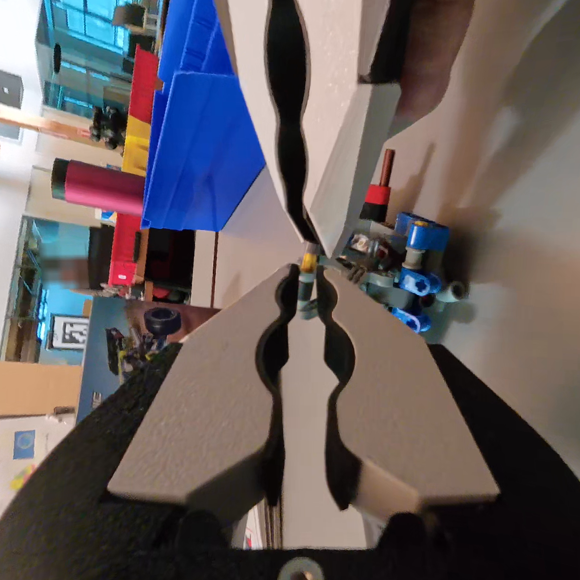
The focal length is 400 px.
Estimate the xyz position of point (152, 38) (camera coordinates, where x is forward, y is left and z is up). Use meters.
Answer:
(5.210, 1.709, 3.111)

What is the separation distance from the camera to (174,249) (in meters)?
1.927

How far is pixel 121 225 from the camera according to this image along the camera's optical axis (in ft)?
5.869

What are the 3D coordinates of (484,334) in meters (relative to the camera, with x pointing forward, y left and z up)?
(0.143, -0.072, -0.017)

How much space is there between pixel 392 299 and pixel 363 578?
4.42 inches

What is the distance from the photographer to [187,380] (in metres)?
0.086

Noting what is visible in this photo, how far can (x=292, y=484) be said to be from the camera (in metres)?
0.267

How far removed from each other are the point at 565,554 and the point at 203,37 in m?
0.573

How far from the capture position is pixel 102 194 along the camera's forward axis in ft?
1.918

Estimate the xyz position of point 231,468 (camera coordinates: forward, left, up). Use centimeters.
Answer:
(6.6, 1.0, -3.1)

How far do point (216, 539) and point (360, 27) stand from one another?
11.0 centimetres

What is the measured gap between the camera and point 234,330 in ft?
0.334

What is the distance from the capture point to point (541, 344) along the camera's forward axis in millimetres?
123

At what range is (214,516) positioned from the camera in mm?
65

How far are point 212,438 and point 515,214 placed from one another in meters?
0.128

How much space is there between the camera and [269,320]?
0.344ft
